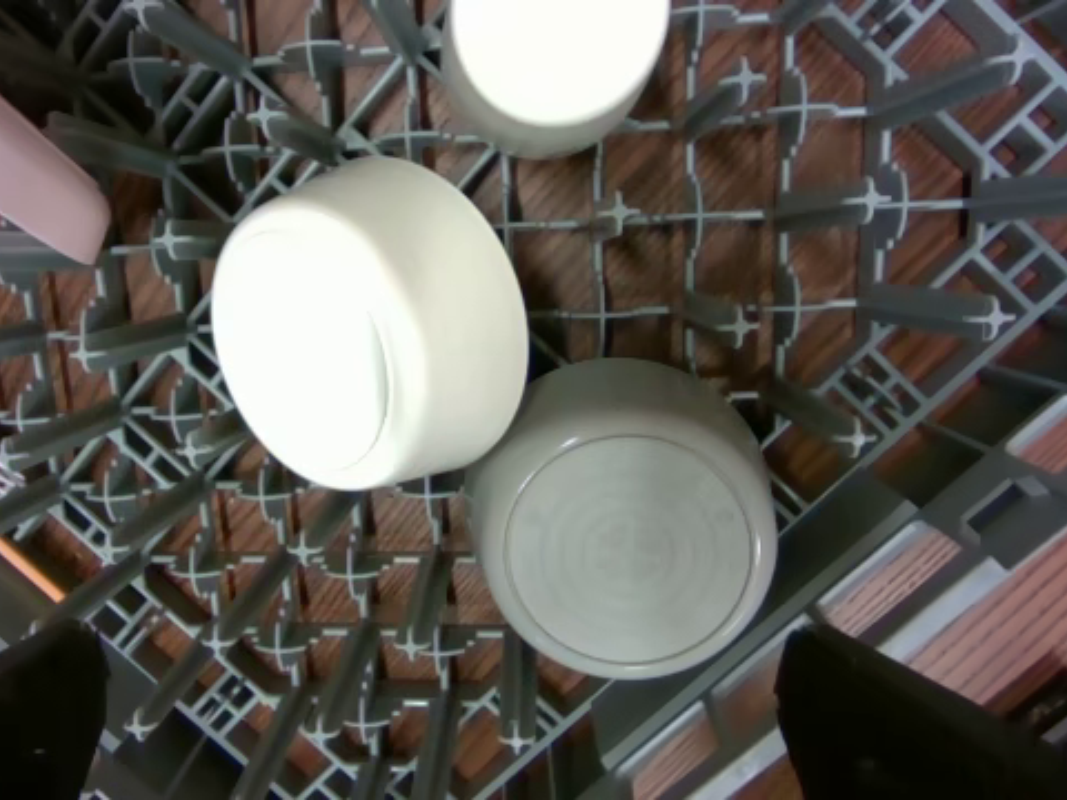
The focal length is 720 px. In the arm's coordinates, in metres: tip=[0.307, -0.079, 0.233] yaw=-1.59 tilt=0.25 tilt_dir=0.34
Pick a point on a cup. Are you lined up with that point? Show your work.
Cup: pixel (616, 490)
Going straight down, the gripper lands at: (482, 415)
Error right in the image ≈ 0.044 m
Error up in the image ≈ -0.024 m
Image right, in the arm's axes = (cos(yaw), sin(yaw)) = (cos(-1.59), sin(-1.59)) = (-0.019, -1.000)
Image up, in the arm's axes = (-sin(yaw), cos(yaw)) = (1.000, -0.019)
Move = error right × image right + error up × image up = 0.044 × (-0.019, -1.000) + (-0.024) × (1.000, -0.019) = (-0.025, -0.044) m
New position = tip + move = (0.307, -0.079) + (-0.025, -0.044) = (0.282, -0.123) m
Distance to move = √((-0.025)² + (-0.044)²) = 0.051 m
Lined up (within 0.02 m)? 0.051 ≥ 0.02, so no
